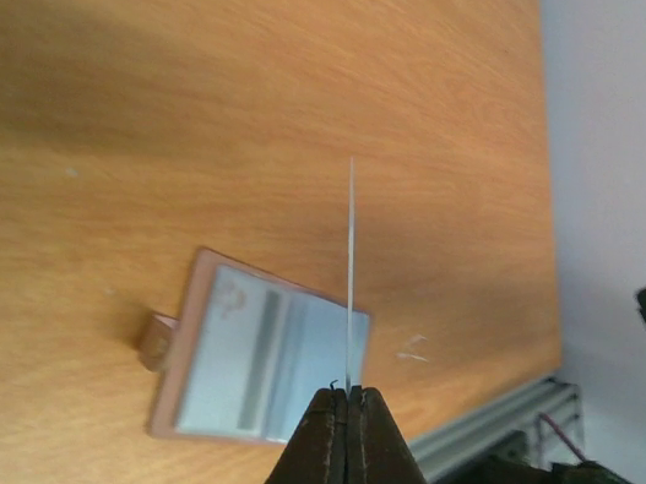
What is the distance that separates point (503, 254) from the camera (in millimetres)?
561

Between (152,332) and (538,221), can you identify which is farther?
(538,221)

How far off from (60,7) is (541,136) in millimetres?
623

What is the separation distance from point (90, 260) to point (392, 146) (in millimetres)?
270

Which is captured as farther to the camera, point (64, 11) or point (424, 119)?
point (424, 119)

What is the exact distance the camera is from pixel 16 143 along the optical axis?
221 mm

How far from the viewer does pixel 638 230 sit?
64.1 centimetres

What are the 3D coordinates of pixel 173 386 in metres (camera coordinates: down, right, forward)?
(0.078, -0.080, 0.261)

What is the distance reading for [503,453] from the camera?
1.648ft

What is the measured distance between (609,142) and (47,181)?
0.707 m

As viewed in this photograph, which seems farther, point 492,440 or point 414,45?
point 492,440

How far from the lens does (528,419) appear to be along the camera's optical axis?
58.0 centimetres

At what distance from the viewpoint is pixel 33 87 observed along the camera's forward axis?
22.8 centimetres

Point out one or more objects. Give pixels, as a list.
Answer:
- credit card (351, 273)

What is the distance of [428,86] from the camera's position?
0.470 meters

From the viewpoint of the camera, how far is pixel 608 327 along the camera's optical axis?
2.192 ft

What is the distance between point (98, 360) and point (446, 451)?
34.3 centimetres

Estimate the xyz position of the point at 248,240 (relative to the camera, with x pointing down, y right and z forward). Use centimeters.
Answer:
(-0.1, -4.7, 30.6)
